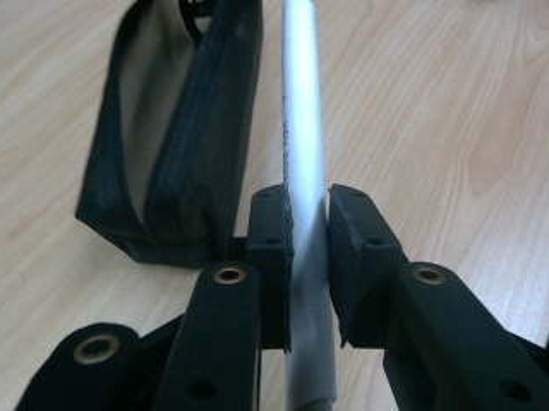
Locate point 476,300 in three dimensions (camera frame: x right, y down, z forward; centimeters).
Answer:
(3.6, 1.7, 6.7)

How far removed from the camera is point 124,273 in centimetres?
20.3

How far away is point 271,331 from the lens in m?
0.08

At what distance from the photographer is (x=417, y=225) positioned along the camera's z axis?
0.21 metres

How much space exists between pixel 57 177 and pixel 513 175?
28.4cm

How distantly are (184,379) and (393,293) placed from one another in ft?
0.15

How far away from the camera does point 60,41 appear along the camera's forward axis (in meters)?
0.32

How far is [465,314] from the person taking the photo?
0.208ft

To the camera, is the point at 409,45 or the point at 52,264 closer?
the point at 52,264

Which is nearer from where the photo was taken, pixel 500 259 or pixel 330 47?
pixel 500 259

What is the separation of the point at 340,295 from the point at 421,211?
14.1 centimetres

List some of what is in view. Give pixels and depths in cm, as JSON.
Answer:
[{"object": "pouch", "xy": [175, 144], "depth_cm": 15.8}, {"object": "pen", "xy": [304, 129], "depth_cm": 11.3}]

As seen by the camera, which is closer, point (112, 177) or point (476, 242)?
point (112, 177)

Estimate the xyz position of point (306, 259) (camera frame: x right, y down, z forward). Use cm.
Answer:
(0.8, 1.4, 9.8)

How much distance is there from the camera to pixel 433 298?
6.7cm

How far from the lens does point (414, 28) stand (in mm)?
297

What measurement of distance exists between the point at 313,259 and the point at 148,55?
18.2cm

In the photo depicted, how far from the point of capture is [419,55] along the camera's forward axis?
279 millimetres
